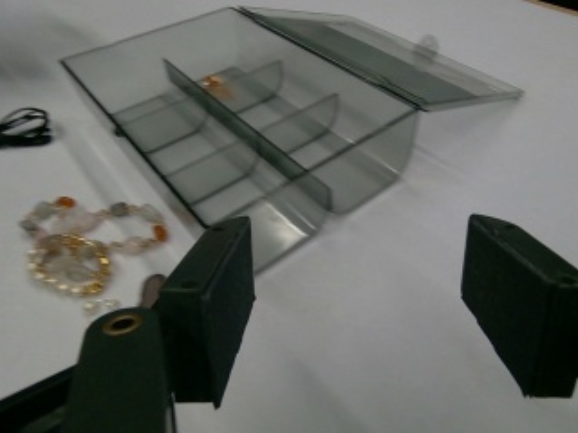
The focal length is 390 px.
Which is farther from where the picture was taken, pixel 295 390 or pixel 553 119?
pixel 553 119

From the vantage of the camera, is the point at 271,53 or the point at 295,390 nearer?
the point at 295,390

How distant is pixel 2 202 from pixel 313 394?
20.4 cm

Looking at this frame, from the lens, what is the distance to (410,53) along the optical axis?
32.2 centimetres

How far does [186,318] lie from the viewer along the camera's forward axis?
7.0 cm

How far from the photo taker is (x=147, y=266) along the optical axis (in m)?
0.196

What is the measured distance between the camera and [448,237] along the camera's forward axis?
191 mm

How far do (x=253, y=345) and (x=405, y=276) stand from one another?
74mm

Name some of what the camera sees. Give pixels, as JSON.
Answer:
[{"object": "box", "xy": [242, 116]}]

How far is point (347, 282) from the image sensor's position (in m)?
0.179

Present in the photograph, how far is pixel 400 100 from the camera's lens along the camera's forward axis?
0.198 meters

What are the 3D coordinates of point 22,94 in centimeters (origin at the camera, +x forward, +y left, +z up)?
(31.7, 20.1, 9.3)

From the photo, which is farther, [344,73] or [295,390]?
[344,73]

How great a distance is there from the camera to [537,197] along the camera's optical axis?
20.4 centimetres

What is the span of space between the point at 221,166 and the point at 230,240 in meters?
0.156

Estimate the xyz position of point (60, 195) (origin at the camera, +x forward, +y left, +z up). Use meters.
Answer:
(0.236, 0.129, 0.012)

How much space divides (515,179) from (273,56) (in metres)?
0.180

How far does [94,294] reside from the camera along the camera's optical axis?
0.614 ft
